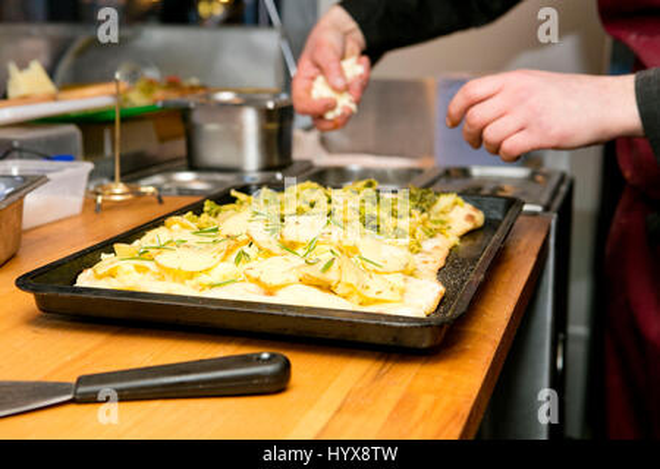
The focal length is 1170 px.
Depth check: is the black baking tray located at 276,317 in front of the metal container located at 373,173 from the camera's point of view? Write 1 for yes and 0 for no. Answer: 1
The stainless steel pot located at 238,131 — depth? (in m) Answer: Roughly 1.556 meters
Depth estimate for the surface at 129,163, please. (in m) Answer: Roughly 1.557 meters
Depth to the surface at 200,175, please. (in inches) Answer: Roughly 61.6 inches
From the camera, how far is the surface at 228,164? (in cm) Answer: Roughly 156.8 centimeters
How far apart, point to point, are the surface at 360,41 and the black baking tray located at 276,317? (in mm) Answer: Roughly 645 millimeters
